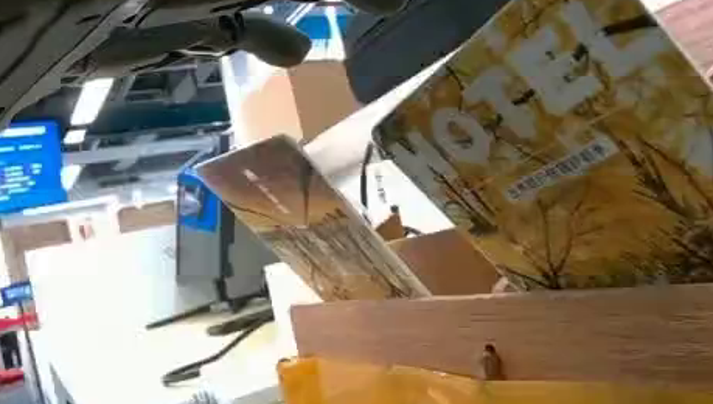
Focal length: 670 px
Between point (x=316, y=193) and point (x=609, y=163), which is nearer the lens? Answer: Point (x=609, y=163).
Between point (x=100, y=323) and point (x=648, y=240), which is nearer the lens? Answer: Point (x=648, y=240).
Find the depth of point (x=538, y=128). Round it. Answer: ~9 cm.
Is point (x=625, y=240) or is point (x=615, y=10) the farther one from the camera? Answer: Point (x=625, y=240).
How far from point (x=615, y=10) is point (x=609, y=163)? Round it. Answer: ~2 cm.
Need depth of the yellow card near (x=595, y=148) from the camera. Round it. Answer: ~9 cm.
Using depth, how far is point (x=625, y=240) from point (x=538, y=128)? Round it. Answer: ~2 cm.
